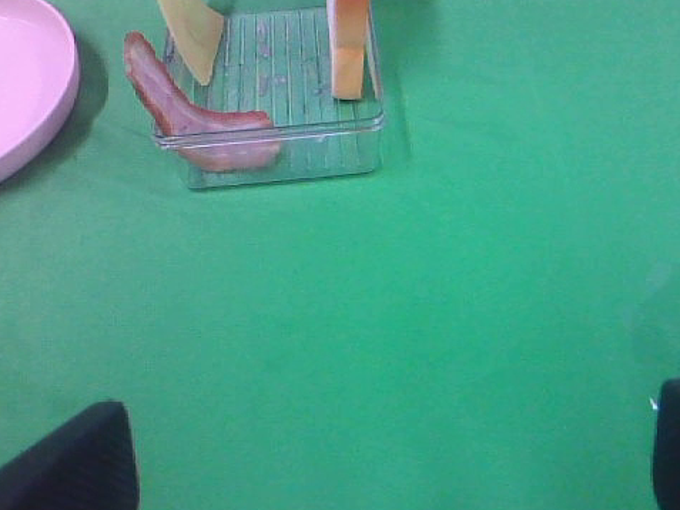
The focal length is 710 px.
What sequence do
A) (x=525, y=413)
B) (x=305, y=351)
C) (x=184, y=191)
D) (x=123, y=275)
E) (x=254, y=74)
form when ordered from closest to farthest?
(x=525, y=413), (x=305, y=351), (x=123, y=275), (x=184, y=191), (x=254, y=74)

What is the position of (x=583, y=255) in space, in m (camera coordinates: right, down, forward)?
(0.137, 0.000, 0.395)

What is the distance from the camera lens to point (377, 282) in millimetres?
395

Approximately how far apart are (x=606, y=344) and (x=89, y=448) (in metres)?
0.311

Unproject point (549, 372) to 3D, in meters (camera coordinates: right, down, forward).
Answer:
(0.106, 0.060, 0.355)

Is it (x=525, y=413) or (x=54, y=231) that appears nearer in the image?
(x=525, y=413)

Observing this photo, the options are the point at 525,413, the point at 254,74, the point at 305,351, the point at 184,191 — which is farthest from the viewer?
the point at 254,74

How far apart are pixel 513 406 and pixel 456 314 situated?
0.193 feet

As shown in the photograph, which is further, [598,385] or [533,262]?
[533,262]

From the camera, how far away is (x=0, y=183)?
0.459 metres

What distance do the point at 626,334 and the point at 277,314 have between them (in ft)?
0.607

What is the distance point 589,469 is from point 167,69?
0.345 metres

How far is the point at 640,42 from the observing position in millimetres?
497

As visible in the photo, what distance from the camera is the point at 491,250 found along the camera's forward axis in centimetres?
40.2

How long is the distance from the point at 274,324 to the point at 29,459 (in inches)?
11.30

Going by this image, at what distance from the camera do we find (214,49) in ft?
1.692

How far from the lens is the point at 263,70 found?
50.5cm

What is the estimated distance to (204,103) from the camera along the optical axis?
0.487 metres

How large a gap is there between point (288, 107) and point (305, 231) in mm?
105

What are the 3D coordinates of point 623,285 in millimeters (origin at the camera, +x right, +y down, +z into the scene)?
(155, 17, 381)

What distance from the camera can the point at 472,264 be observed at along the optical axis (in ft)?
1.305

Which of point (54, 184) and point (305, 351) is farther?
point (54, 184)

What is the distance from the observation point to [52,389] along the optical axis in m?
0.373
